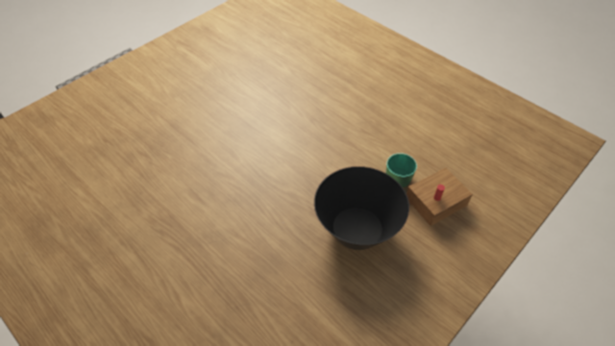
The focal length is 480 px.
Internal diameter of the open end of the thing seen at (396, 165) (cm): 5
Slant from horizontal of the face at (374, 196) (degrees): 66
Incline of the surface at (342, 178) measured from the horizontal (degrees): 67
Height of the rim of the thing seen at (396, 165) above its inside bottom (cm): 4
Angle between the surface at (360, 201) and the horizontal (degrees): 66
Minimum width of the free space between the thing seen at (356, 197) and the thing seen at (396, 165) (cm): 5
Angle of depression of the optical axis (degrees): 51
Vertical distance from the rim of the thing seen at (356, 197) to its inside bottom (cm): 8
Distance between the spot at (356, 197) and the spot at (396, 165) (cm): 12
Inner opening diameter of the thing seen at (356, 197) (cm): 15
